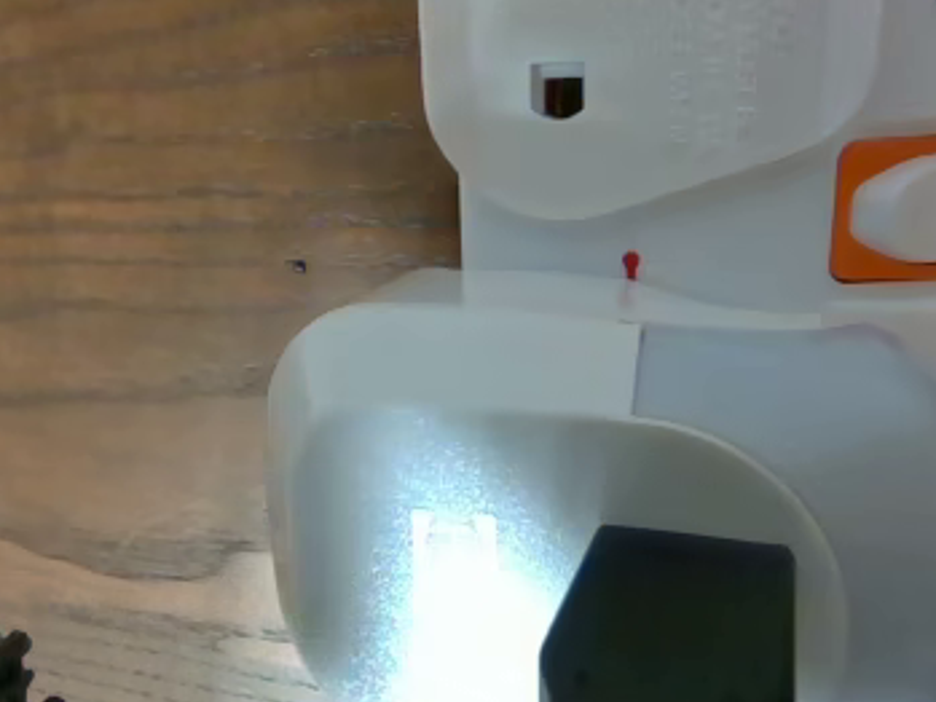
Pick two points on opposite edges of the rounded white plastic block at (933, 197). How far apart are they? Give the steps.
Real size ≈ 1.1 cm
Edges: (933, 156), (933, 261)
Size in pixels = 261 − 156 = 105 px
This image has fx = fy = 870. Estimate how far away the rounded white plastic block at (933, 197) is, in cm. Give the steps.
Depth = focal length × real size ÷ size in pixels = 870 × 1.1 ÷ 105 = 9.1 cm
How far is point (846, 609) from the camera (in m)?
0.072
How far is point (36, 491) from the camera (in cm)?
17.9
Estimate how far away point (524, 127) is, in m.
0.099
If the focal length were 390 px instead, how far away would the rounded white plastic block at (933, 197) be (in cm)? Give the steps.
Depth = focal length × real size ÷ size in pixels = 390 × 1.1 ÷ 105 = 4.1 cm
